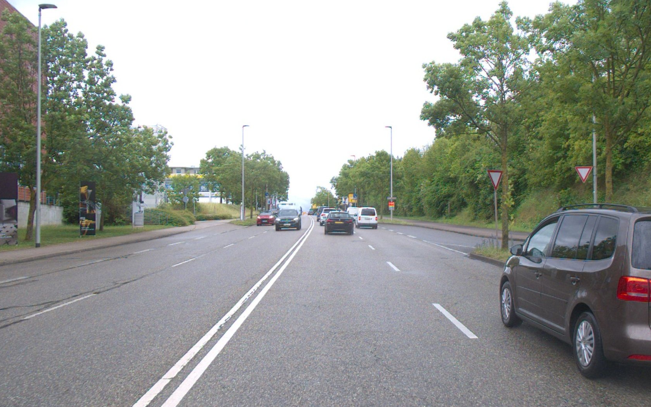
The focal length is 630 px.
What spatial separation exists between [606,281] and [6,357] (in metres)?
6.41

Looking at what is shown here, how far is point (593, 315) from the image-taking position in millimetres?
5865

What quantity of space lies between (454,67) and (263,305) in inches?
480

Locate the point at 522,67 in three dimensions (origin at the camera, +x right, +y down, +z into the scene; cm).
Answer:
(643, -422, 2034)

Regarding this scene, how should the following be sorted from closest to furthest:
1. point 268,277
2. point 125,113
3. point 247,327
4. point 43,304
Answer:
point 247,327 → point 43,304 → point 268,277 → point 125,113

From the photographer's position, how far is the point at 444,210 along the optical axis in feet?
224

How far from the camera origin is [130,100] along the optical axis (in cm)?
3499

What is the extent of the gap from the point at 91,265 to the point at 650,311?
18222mm

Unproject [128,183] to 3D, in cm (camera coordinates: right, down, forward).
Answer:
(-1412, -137, 4566)

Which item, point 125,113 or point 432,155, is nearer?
point 125,113

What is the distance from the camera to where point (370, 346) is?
730cm

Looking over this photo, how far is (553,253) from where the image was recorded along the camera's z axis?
7.29m

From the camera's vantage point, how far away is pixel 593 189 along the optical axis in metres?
33.2

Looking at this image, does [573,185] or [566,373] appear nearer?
[566,373]

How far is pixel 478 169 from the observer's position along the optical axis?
49155 mm

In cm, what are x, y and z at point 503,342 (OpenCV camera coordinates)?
(218, 162, 758)

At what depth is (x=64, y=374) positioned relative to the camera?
6210 millimetres

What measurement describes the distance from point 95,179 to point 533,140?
91.9 feet

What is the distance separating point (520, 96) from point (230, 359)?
62.1 ft

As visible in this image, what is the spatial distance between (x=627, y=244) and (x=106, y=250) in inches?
1033

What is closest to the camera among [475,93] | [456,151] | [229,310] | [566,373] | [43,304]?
[566,373]

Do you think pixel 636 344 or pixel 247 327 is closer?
pixel 636 344

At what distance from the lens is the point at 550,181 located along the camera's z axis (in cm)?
3809
